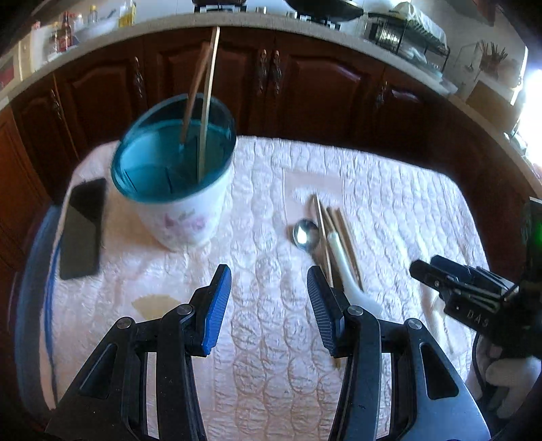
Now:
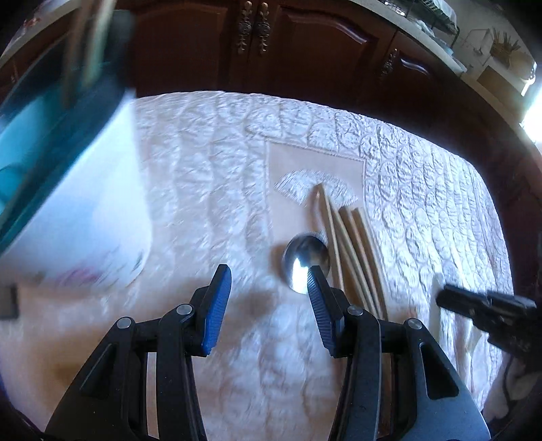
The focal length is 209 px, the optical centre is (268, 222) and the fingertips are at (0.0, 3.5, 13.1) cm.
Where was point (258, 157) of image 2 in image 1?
[279, 179]
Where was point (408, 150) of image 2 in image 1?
[377, 170]
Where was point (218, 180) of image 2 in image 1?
[256, 191]
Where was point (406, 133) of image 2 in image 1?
[377, 159]
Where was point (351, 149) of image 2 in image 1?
[334, 173]
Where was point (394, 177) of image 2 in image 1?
[366, 189]
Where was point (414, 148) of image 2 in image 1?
[382, 168]
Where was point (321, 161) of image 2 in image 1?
[315, 181]
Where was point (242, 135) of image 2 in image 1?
[269, 166]
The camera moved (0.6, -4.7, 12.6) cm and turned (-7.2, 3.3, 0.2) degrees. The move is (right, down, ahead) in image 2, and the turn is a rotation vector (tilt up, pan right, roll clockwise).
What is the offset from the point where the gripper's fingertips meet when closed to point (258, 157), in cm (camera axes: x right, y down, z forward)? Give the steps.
In image 1: (279, 179)
Lens distortion: small
Corrected for the turn = (279, 179) rotated by (7.2, -3.3, -0.2) degrees = (267, 151)
Parallax in x = 267 - 258 = 9 px, too small to triangulate
Depth: about 17.0 cm
Right of the camera = (x - centre x) * depth / focal length = (258 - 268) * 17.0 / 209 = -0.8 cm
Down from the camera = (y - centre y) * depth / focal length = (157 - 222) * 17.0 / 209 = -5.3 cm
From the fingertips = (right, down, depth) - fingertips = (-0.8, -5.3, 17.0) - (0.0, 3.5, 13.1) = (-0.8, -8.8, 3.9) cm
If I closed now, would that point be between the fingertips? no
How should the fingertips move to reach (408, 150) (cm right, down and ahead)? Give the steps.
In image 1: (377, 170)
Lens distortion: too large to triangulate
Depth: about 20.3 cm
Right of the camera: about 17.2 cm
Down from the camera: about -8.8 cm
From the fingertips = (right, down, depth) - fingertips = (17.2, -8.8, 20.3) - (0.0, 3.5, 13.1) = (17.2, -12.3, 7.2) cm
If I closed now, would that point be between the fingertips? no
